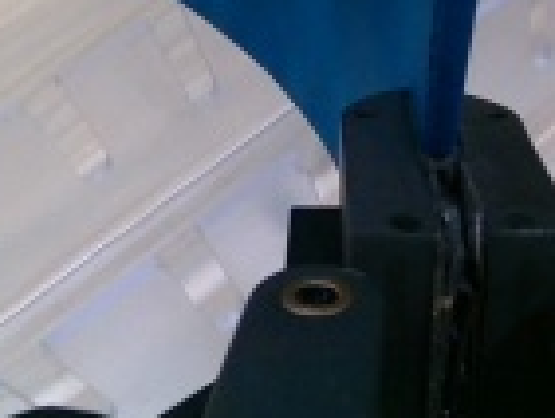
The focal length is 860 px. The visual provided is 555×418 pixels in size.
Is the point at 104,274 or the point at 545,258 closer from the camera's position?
the point at 545,258

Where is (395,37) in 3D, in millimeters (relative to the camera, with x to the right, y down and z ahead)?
(16, -23, 113)

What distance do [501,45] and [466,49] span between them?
14.4 cm

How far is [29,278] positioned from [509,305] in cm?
20.0

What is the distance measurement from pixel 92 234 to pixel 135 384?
71mm

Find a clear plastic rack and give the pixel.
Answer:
(5, 242)

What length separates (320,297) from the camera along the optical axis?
0.076m

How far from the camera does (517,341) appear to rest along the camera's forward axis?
82 millimetres

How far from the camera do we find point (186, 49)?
9.88 inches

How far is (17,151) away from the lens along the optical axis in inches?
8.95

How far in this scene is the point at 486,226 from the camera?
80 mm

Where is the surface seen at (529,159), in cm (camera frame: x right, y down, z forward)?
(2.8, -0.5, 9.3)

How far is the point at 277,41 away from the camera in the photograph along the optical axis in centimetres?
17.3

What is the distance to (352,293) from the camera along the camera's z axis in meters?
0.074

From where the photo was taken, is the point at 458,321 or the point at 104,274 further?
the point at 104,274

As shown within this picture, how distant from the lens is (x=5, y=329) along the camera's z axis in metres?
0.257

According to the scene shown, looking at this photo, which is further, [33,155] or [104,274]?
[104,274]
